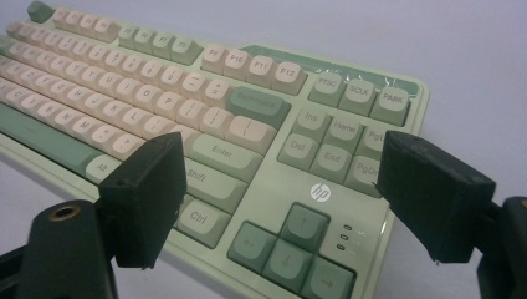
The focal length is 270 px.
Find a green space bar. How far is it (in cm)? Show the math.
Position in the image: (70, 152)
Edges: (39, 152), (51, 128)
Apparent span = √((51 − 39)² + (152 − 128)²) = 27 px
Actual span ≈ 1.8 cm
Distance = focal length × actual span ÷ apparent span = 270 × 1.8 ÷ 27 = 18.0 cm
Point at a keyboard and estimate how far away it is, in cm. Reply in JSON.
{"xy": [282, 115], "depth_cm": 15.9}
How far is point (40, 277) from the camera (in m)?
0.05
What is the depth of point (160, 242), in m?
0.08
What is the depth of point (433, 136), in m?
0.18
